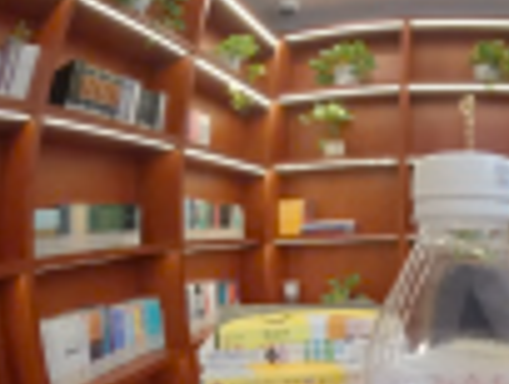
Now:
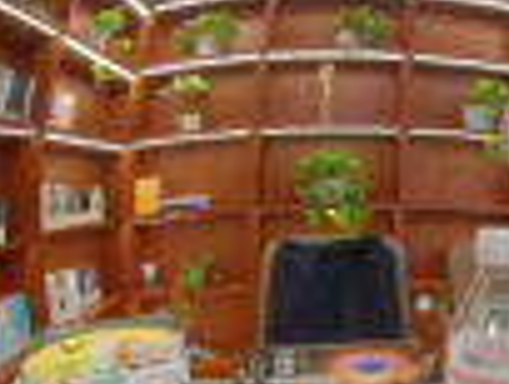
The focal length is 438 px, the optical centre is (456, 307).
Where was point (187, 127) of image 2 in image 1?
[330, 153]
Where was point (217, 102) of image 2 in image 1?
[360, 130]
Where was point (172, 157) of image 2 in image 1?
[316, 181]
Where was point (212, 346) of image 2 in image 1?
hidden
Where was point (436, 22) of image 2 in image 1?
out of view
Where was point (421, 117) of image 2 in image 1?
out of view
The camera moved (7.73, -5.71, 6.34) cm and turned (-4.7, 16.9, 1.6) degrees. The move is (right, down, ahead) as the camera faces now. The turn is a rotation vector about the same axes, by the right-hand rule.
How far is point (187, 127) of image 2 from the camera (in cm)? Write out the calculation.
In image 1: (330, 153)
Lens distortion: too large to triangulate
Estimated depth ~ 193.3 cm
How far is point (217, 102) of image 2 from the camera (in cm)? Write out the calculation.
In image 1: (360, 130)
Lens distortion: too large to triangulate
Estimated depth ~ 202.4 cm
